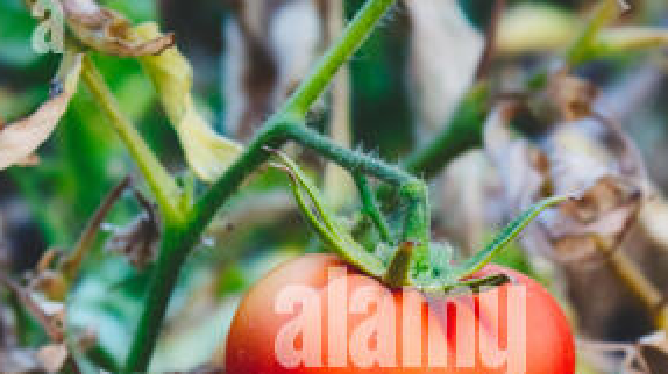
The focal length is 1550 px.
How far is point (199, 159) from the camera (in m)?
0.360
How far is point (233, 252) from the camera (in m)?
0.541
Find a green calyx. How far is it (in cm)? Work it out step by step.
Position in the image: (415, 238)
Edges: (278, 168), (508, 279)
Span in the image = sqrt((508 - 278)**2 + (279 - 168)**2) = 255 px
Physical span ~ 5.2 cm
Depth = focal length * physical span / span in the image = 1550 * 5.2 / 255 = 31.6 cm
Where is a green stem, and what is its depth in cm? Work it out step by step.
Position in the image: (136, 145)
Edges: (84, 59), (180, 221)
Span in the image = sqrt((180 - 84)**2 + (221 - 59)**2) = 188 px
Physical span ~ 4.3 cm
Depth = focal length * physical span / span in the image = 1550 * 4.3 / 188 = 35.5 cm
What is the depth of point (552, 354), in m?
0.314
